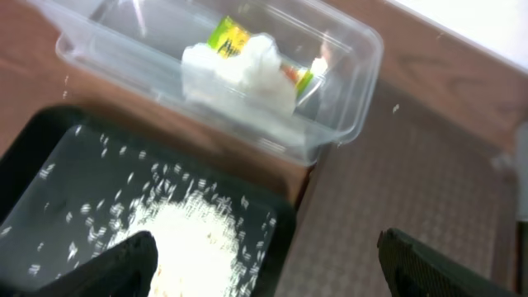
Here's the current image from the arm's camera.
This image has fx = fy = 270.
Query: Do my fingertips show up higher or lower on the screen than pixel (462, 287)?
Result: Higher.
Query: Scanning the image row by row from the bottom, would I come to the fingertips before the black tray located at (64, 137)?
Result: Yes.
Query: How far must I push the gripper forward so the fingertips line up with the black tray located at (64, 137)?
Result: Roughly 18.6 centimeters.
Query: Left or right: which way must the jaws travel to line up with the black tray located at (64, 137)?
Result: Left.
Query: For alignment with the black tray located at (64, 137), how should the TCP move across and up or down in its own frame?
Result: Left by 21.2 centimeters, down by 4.0 centimeters.
